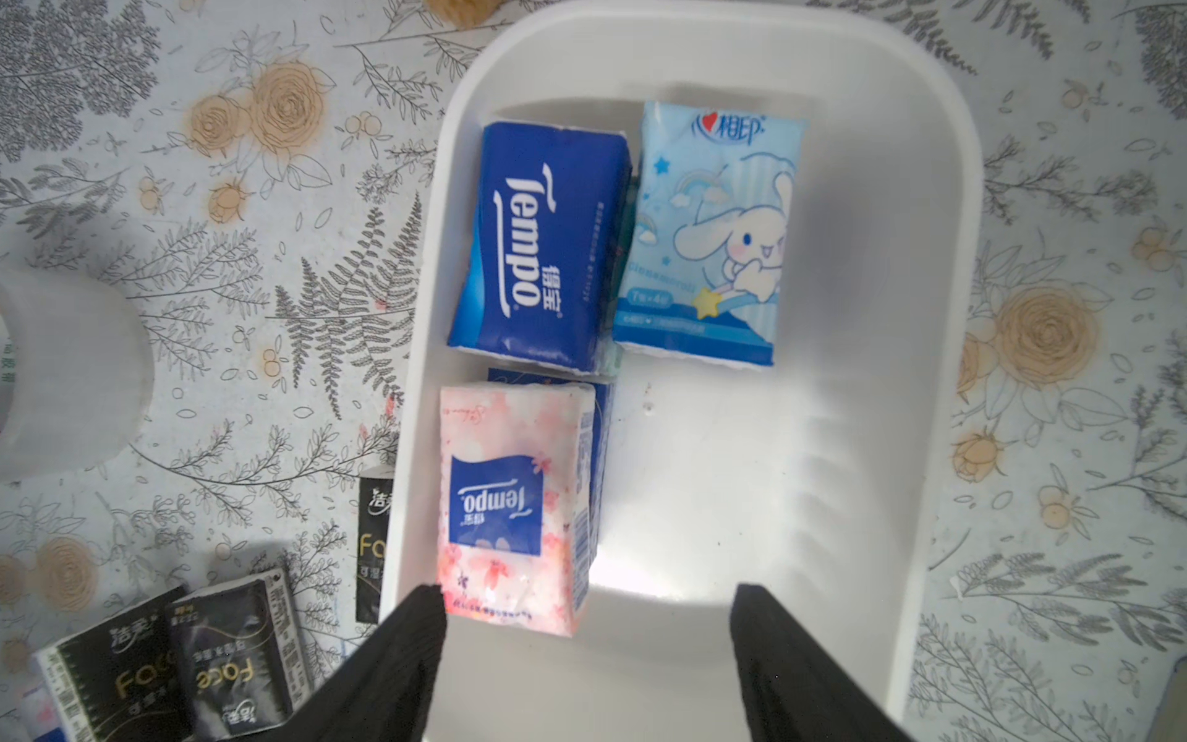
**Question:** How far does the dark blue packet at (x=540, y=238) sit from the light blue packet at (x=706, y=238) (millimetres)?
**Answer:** about 52 mm

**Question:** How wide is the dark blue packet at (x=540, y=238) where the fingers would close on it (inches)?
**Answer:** about 1.8 in

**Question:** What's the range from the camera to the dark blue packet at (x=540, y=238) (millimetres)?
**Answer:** about 133 mm

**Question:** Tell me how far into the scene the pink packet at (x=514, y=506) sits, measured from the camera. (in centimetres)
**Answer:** about 13.3 cm

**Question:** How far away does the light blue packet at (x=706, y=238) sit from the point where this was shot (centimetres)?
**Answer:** about 12.7 cm

